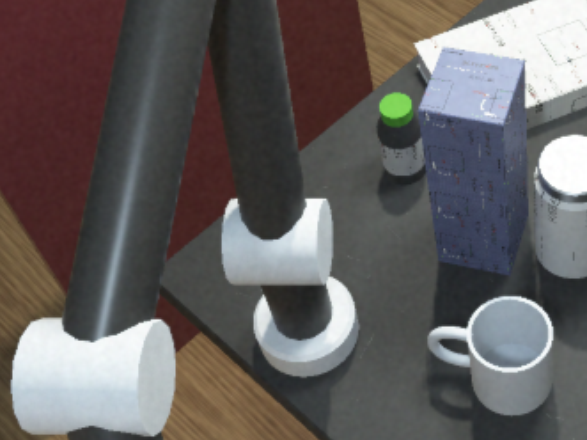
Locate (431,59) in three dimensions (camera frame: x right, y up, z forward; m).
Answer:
(0.140, 0.164, 1.157)

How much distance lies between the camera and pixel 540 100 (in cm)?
110.2

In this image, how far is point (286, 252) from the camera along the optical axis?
885 millimetres

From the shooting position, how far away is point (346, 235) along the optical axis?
1.09 meters

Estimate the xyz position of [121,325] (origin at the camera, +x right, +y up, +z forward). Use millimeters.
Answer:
(-99, -61, 688)

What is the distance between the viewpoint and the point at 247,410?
5.866 ft

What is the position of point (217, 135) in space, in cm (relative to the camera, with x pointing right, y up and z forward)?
(-10.6, 11.9, 163.2)

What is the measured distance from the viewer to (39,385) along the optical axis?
681 millimetres

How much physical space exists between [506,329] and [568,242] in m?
0.09

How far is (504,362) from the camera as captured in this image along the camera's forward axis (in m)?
0.98

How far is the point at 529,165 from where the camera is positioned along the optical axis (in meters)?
1.10

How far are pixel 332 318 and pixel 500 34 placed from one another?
1.198 ft

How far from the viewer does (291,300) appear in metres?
0.94

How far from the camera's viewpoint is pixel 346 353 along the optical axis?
1010mm
